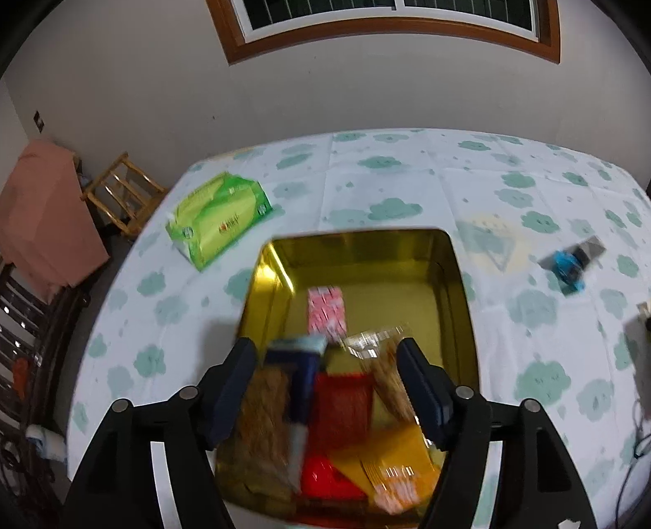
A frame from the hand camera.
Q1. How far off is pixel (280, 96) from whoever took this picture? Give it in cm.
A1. Approximately 95.8 cm.

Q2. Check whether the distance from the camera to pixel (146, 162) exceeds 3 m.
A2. No.

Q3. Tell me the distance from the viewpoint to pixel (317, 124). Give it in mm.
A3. Approximately 1050 mm.

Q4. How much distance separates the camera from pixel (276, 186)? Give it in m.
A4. Approximately 0.397 m.

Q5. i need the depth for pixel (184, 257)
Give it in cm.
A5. Approximately 33.9 cm.

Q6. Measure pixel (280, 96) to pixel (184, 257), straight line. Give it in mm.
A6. Approximately 967 mm.

